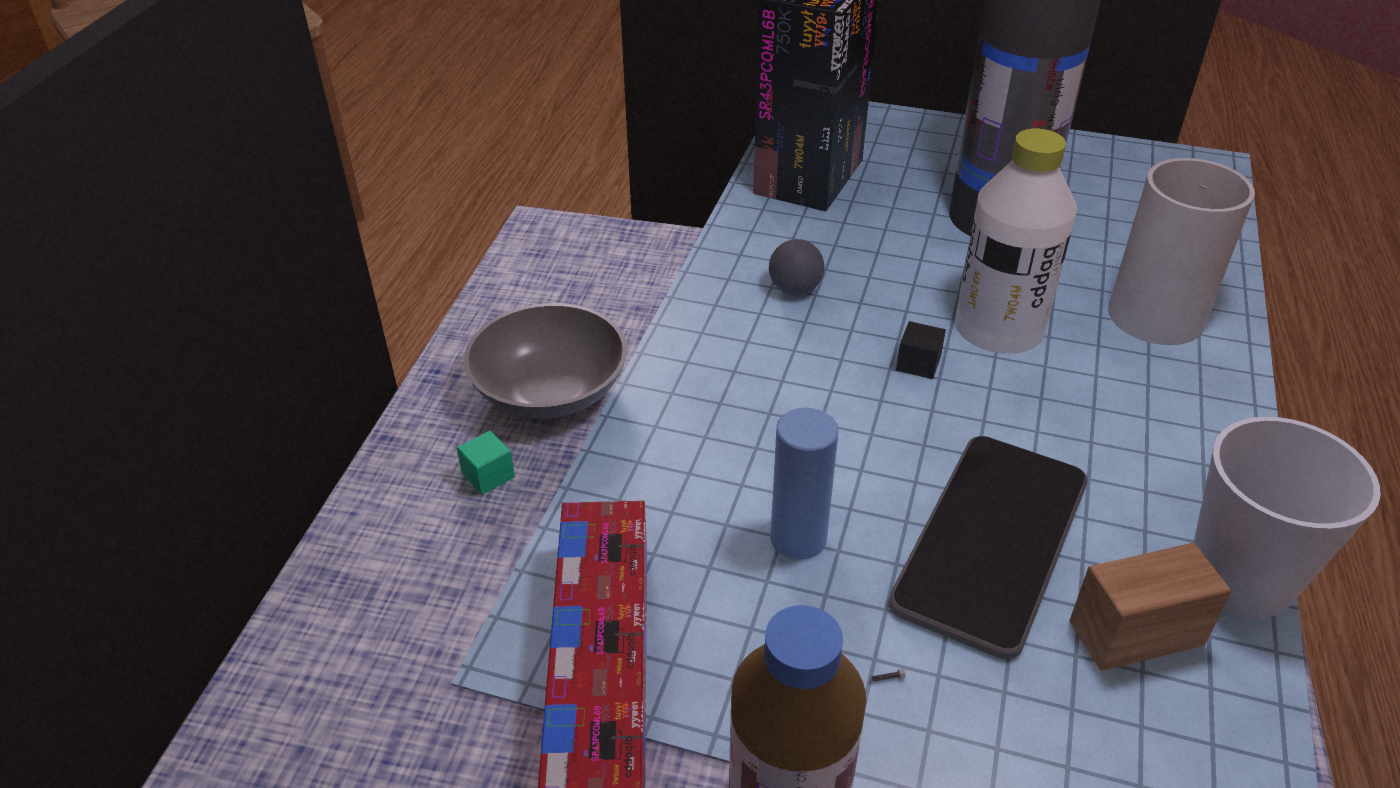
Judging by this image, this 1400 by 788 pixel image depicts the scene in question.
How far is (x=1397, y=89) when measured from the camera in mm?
2970

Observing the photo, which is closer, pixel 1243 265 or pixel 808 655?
pixel 808 655

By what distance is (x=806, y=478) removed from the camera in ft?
1.905

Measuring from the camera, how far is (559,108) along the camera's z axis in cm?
291.2

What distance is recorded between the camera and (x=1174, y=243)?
28.13 inches

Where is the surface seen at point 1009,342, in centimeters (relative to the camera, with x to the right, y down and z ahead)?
(20.8, -3.5, 75.1)

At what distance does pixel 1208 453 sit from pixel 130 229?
0.678m

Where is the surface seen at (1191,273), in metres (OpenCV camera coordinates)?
(0.318, -0.078, 0.724)

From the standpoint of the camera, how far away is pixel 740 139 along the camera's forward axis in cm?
121.6

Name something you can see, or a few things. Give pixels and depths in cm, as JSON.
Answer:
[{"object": "cylinder", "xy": [803, 482], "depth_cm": 58.3}, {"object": "bottle", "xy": [1017, 248], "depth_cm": 70.2}]

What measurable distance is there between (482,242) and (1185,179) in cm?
189.4

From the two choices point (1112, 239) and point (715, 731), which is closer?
point (715, 731)

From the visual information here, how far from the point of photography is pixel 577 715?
50.8cm

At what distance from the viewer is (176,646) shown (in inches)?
31.52

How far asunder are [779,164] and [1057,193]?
0.833 ft

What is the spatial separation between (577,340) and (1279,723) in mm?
463

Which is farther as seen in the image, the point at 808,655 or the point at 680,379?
the point at 680,379

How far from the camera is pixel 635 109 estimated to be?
122.0cm
